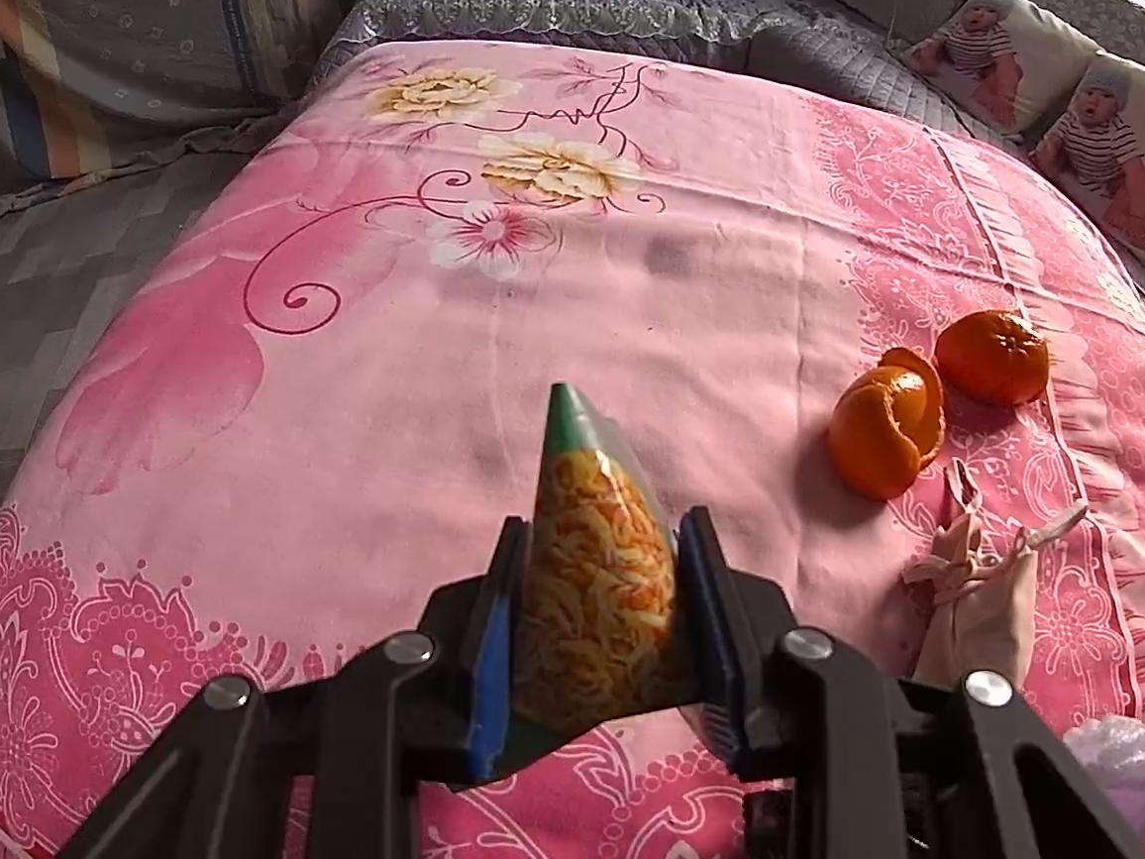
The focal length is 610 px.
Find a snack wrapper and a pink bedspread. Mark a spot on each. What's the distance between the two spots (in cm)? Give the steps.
Snack wrapper: pixel (600, 650), depth ≈ 8.9 cm
Pink bedspread: pixel (303, 435), depth ≈ 21.5 cm
Gap across the image ≈ 11.7 cm
Depth gap = 21.5 - 8.9 = 12.6 cm
Straight-line distance = √(gap across the image² + depth gap²) = √(11.7² + 12.6²) = 17.2 cm
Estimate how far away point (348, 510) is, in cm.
19.7
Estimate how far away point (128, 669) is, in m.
0.141
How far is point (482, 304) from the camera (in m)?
0.273
